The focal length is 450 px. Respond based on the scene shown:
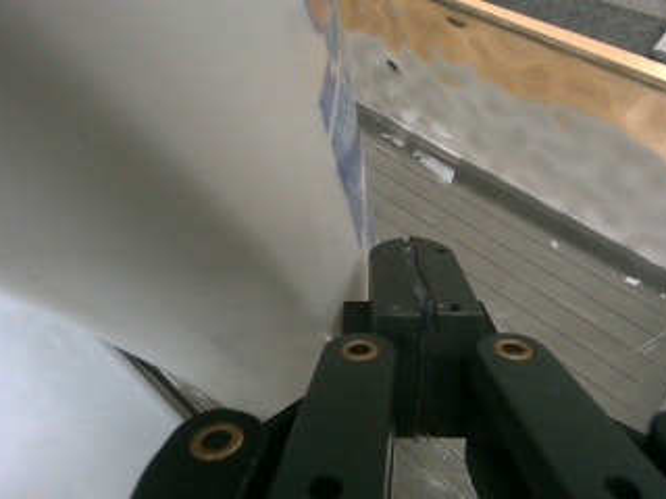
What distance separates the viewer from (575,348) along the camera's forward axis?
0.539 ft

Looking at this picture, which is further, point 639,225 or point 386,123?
point 386,123

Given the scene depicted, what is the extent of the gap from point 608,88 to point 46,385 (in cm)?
23.6

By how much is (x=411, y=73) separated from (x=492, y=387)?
167mm

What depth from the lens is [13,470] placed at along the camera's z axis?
0.177 m

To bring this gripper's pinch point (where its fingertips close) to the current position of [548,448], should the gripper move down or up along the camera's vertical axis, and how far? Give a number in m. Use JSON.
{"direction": "down", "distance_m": 0.017}

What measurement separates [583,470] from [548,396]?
1.2cm

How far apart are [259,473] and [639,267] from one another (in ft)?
0.592

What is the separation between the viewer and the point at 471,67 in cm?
17.0

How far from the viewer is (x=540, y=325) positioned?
0.171 metres

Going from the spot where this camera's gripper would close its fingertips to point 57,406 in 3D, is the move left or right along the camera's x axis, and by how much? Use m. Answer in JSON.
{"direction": "left", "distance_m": 0.126}

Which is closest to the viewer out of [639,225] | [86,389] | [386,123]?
[639,225]

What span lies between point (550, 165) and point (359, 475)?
0.167 m

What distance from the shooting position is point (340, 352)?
0.234 ft

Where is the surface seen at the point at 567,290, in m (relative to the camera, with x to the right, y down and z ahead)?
(0.095, 0.016, 0.175)

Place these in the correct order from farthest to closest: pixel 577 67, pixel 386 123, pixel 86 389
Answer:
pixel 386 123 > pixel 86 389 > pixel 577 67

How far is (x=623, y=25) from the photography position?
1.135 metres

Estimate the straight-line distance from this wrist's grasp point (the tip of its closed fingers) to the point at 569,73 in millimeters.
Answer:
94

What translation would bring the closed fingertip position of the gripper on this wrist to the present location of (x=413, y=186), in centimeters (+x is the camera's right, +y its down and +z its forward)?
(2.0, -3.6, 9.9)

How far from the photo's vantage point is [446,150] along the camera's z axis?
0.216 m

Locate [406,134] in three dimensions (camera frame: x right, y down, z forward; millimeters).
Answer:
(38, -58, 225)

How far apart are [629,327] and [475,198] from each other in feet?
0.267

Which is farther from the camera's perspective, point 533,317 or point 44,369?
point 44,369

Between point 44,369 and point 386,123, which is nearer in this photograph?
point 44,369

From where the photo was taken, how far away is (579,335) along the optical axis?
166mm

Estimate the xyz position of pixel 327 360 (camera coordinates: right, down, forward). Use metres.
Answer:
(-0.001, 0.017, 0.069)

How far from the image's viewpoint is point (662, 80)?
127 mm
